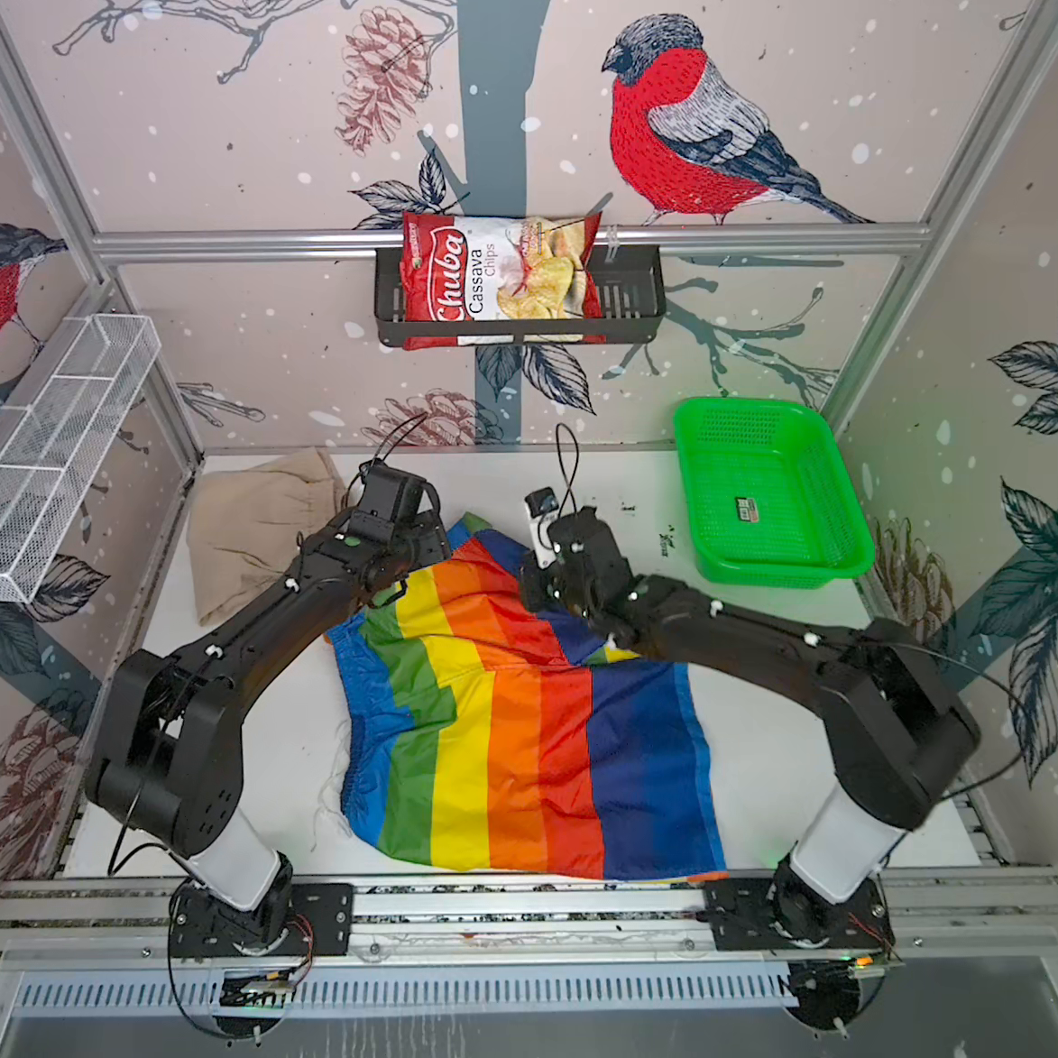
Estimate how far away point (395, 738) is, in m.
0.832
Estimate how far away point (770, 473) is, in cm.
121.6
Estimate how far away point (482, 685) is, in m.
0.903
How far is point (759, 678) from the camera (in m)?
0.556
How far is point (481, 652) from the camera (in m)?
0.922
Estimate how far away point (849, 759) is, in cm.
48.5
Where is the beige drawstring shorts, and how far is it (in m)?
(263, 506), 1.113 m
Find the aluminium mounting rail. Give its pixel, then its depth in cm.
(619, 920), 75.6 cm
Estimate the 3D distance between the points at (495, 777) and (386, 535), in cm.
37.2
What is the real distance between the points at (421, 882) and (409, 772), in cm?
12.3
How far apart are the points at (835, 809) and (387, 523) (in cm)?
48.3
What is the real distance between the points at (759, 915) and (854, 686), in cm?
43.1
